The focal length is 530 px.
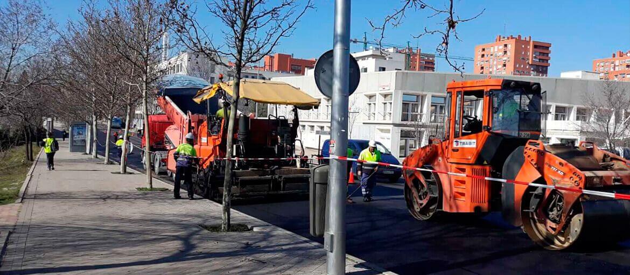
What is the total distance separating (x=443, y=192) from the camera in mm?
10211

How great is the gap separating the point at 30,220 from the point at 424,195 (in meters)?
7.38

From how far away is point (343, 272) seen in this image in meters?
5.96

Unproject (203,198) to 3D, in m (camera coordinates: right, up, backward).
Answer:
(-2.69, -1.48, -12.88)

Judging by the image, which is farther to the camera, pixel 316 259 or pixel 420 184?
pixel 420 184

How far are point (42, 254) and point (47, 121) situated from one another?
28308mm

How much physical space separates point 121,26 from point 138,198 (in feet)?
21.2

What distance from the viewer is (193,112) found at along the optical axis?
60.6ft

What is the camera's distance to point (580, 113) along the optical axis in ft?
152

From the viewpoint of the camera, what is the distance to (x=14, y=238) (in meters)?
7.68

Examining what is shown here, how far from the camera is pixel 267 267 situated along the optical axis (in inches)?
258

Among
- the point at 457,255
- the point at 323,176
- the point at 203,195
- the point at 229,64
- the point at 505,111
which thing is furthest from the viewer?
the point at 203,195

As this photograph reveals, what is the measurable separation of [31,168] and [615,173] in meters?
20.8

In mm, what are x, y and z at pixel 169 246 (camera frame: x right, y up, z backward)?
(-2031, -1530, -7457)

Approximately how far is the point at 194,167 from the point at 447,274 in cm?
931

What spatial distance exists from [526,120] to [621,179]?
2.32 m

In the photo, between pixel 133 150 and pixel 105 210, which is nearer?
pixel 105 210

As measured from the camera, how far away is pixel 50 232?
8234 millimetres

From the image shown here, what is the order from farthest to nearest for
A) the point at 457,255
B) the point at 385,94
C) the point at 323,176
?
the point at 385,94, the point at 457,255, the point at 323,176

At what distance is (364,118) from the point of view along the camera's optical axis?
48.2 metres

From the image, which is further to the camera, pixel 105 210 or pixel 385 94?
pixel 385 94

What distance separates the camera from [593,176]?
7488 mm

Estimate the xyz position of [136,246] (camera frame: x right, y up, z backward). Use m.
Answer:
(-2.47, -1.51, -7.38)
